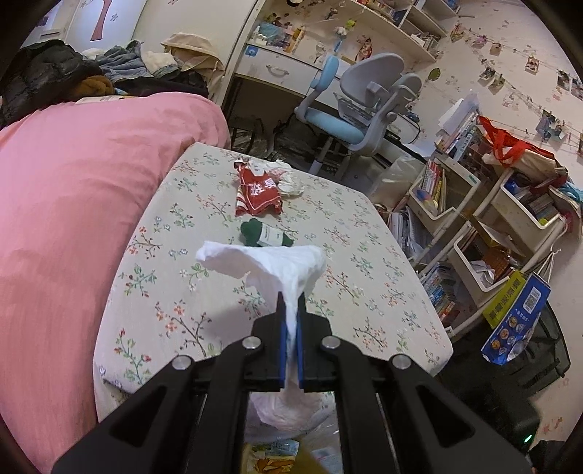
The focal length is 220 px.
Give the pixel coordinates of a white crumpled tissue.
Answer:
(270, 263)

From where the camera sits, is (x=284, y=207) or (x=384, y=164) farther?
(x=384, y=164)

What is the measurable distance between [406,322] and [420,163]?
985 millimetres

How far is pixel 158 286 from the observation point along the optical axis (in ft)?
0.648

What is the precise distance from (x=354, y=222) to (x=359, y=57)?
1.687 meters

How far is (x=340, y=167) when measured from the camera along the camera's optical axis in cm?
143.5

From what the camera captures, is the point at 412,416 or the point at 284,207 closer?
the point at 412,416

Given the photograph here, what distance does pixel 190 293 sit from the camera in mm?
210

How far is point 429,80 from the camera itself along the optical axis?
44.08 inches

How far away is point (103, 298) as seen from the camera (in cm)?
17.2

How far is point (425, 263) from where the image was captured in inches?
35.73

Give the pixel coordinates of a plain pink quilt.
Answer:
[73,204]

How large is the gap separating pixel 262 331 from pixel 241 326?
13.5cm

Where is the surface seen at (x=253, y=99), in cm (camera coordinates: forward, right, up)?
(145.2, -29.4, 112.2)

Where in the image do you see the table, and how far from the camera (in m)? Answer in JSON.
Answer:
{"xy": [364, 292], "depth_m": 0.324}

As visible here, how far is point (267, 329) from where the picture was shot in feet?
0.292

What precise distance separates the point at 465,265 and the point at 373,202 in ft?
2.036

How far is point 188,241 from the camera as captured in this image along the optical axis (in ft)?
0.845

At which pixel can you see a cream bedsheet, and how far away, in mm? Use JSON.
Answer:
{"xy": [364, 263], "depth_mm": 381}

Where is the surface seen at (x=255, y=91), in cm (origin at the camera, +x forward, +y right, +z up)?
(141.2, -27.5, 117.1)

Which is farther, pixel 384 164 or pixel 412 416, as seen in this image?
pixel 384 164
